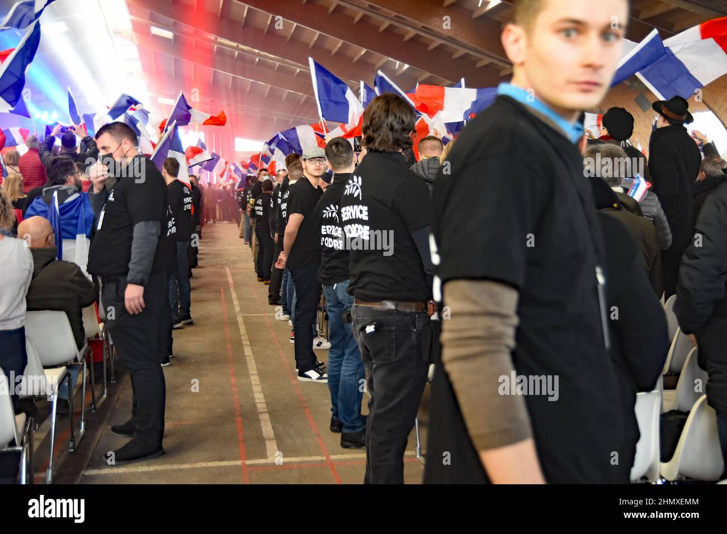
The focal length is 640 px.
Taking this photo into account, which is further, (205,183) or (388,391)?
(205,183)

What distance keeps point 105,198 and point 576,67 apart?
5.25 metres

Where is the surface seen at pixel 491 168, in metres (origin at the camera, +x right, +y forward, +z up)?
(0.20, 1.02, 0.16)

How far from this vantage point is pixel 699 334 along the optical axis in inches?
127

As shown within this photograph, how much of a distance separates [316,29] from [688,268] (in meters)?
12.6

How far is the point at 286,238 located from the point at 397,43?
10735 mm

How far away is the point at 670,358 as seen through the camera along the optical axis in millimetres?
4246

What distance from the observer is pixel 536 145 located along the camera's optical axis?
41.2 inches

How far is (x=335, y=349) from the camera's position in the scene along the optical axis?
4.75m

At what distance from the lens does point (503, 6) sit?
11.5 metres

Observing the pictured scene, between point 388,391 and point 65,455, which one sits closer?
point 388,391

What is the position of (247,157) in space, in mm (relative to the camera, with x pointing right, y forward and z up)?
(-8493, 47062, 8043)

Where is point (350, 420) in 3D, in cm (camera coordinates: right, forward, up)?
(-9, 450, -108)

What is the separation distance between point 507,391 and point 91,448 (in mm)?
4156

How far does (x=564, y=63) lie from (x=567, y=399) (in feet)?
1.86

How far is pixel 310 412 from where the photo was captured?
5266 millimetres

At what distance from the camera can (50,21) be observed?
67.8 feet

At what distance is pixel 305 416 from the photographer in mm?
5164

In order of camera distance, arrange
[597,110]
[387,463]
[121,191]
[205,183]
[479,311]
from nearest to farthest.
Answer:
1. [479,311]
2. [387,463]
3. [121,191]
4. [597,110]
5. [205,183]

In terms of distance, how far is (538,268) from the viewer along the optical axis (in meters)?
1.04

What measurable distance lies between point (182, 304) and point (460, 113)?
4.41 metres

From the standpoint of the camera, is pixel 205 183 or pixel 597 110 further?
pixel 205 183

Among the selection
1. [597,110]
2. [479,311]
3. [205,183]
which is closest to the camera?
[479,311]
